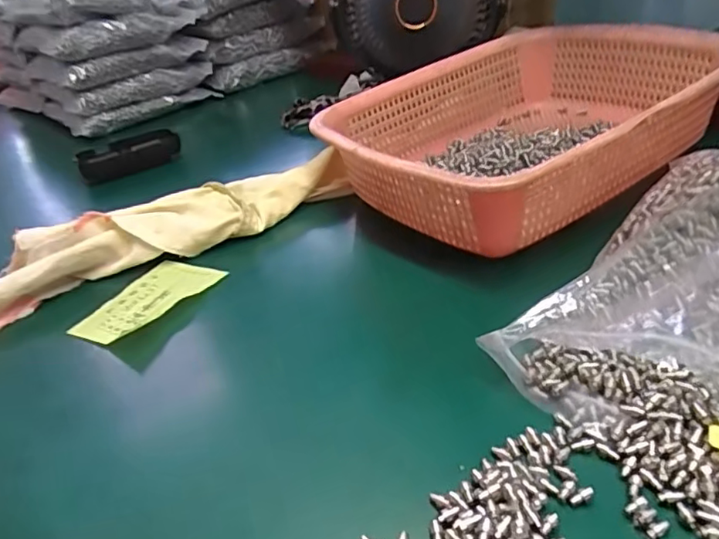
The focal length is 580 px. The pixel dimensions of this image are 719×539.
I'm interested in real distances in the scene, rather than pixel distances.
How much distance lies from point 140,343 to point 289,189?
0.614 feet

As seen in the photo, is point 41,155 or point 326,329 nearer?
point 326,329

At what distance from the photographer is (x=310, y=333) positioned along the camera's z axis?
421mm

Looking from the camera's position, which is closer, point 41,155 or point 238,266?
point 238,266

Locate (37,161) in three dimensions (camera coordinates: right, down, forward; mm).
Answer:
(-589, -199, 1036)

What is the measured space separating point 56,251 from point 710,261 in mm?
429

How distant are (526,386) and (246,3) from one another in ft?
2.431

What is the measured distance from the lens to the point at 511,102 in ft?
1.921

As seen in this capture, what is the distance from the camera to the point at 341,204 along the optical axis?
499 mm

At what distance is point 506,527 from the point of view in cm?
22.7

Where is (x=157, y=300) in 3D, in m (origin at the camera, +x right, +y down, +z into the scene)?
(-0.144, 0.022, 0.408)

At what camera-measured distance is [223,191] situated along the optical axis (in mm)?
498

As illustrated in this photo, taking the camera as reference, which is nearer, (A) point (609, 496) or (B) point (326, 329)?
(A) point (609, 496)

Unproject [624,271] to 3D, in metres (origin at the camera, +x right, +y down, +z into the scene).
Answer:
(0.152, 0.001, 0.347)

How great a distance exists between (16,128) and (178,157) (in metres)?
0.546

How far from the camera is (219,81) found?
0.862 m

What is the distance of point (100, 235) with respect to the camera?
43.0 cm

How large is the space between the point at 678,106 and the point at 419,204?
182mm

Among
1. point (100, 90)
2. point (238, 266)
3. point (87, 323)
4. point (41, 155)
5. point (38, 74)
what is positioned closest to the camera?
point (87, 323)

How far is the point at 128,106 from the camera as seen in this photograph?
2.611 feet

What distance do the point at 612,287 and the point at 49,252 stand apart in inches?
15.24

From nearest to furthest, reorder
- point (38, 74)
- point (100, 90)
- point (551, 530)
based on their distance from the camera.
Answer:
1. point (551, 530)
2. point (100, 90)
3. point (38, 74)

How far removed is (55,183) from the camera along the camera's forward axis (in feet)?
3.481
